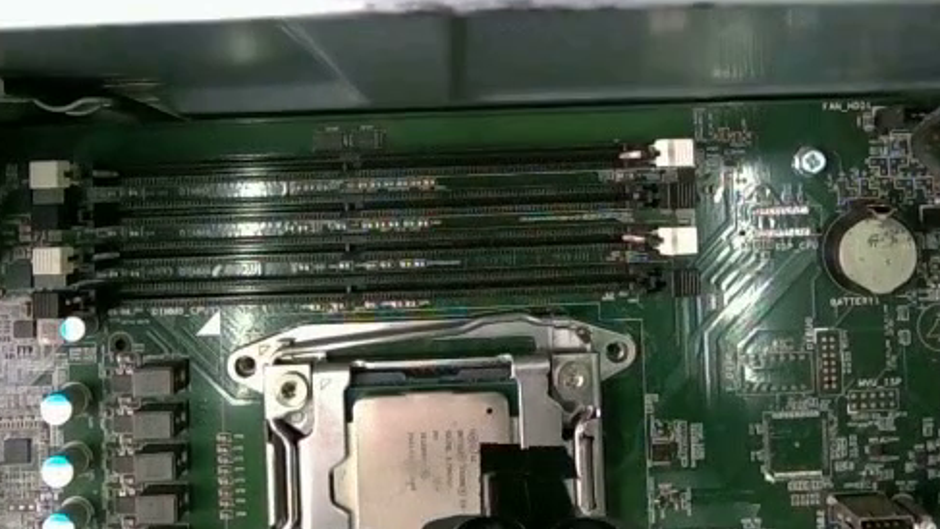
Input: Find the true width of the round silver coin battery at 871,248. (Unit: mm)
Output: about 23 millimeters
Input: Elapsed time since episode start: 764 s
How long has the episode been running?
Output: 764 s
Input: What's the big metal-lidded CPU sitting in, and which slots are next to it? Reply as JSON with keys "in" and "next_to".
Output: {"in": "metal socket frame", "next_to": "memory slots"}
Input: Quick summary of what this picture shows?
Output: A top-down view of a green computer motherboard with a row of memory slots, a processor in a metal socket frame, a coin cell battery on the right and a black gripper at the bottom edge.
